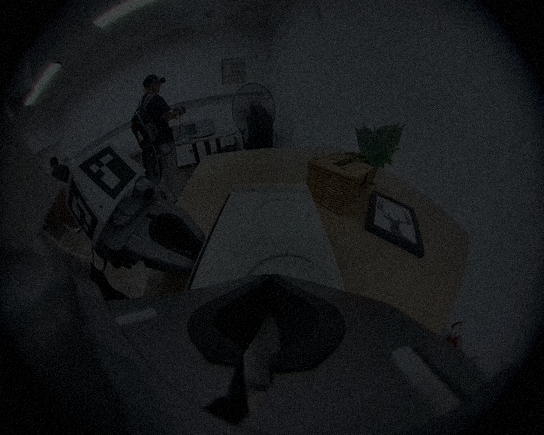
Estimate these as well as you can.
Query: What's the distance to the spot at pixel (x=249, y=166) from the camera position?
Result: 20.5 in
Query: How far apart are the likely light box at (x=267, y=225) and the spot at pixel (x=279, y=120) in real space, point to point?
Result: 91.8 in
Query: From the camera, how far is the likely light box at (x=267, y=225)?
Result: 6.3 in
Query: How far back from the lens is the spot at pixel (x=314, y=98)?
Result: 38.6 in
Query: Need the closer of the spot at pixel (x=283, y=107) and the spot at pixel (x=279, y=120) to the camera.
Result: the spot at pixel (x=283, y=107)
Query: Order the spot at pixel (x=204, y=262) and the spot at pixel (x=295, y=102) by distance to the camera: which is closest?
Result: the spot at pixel (x=204, y=262)
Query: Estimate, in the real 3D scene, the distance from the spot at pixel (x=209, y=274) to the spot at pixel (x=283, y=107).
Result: 89.5 in
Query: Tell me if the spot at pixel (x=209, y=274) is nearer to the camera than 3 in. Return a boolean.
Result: false
